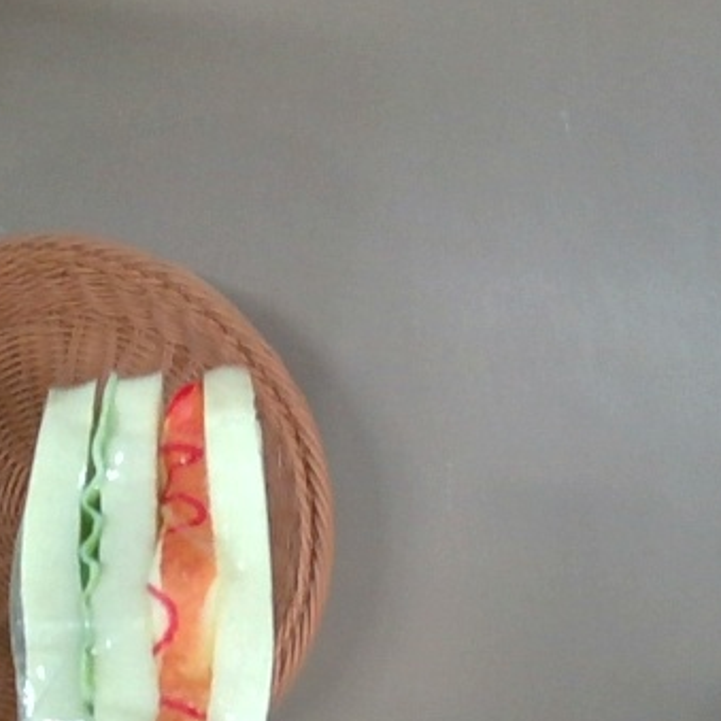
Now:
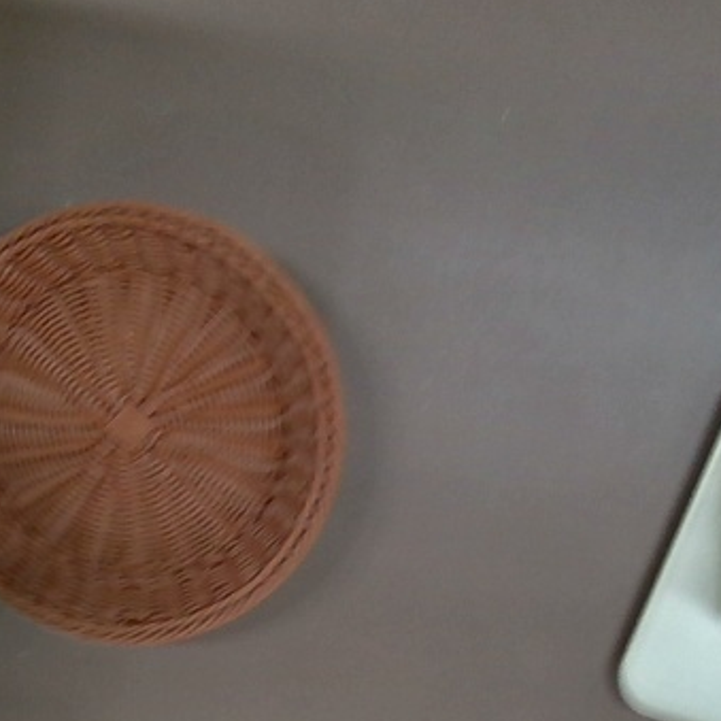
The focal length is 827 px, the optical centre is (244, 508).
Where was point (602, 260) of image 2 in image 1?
[693, 307]
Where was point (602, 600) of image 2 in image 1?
out of view
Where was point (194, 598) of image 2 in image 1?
out of view
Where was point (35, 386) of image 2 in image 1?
out of view
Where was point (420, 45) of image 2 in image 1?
[450, 19]
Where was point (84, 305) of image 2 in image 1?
[15, 357]
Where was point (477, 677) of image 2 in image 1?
out of view
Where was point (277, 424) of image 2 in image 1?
hidden
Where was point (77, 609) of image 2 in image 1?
out of view
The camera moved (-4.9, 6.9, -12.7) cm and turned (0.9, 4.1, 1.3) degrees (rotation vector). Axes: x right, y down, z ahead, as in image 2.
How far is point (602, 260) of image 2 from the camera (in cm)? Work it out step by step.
In image 1: (693, 307)
Lens distortion: small
Without the rotation = (693, 307) rotated by (-0.9, -4.1, -1.3) degrees = (613, 318)
Parallax in y = 318 - 260 = 58 px
Pixels from centre = 318 - 508 = -190 px
Depth = (focal length × move down - pixels from centre × move ahead) / parallax = (827 × 6.9 - (-190) × (-12.7)) / 58 = (5706.3 - 2413) / 58 = 3293.3 / 58 = 56.8 cm
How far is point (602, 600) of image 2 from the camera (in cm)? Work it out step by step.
In image 1: out of view, so can't triangulate
Depth by eye ≈ 60.5 cm
